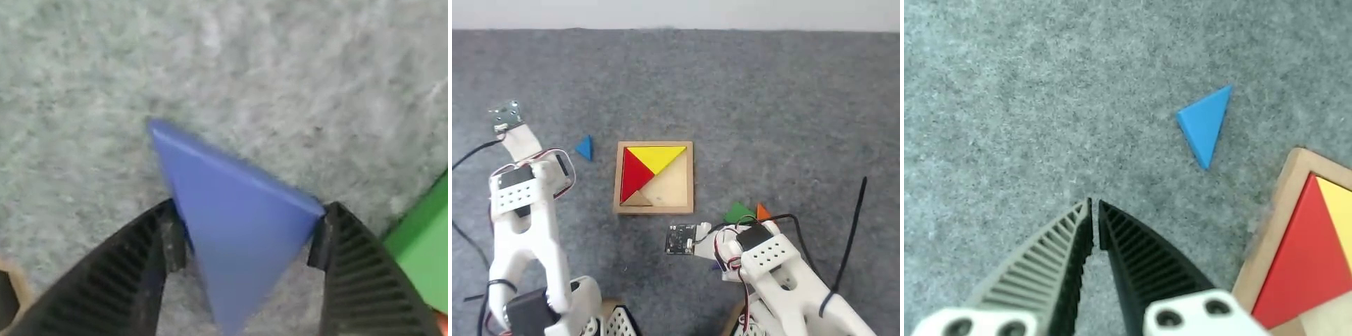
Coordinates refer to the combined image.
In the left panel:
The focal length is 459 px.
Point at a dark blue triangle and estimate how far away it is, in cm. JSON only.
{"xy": [234, 212], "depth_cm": 10.9}
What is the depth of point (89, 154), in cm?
10.8
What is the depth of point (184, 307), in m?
0.130
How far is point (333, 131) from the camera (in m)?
0.108
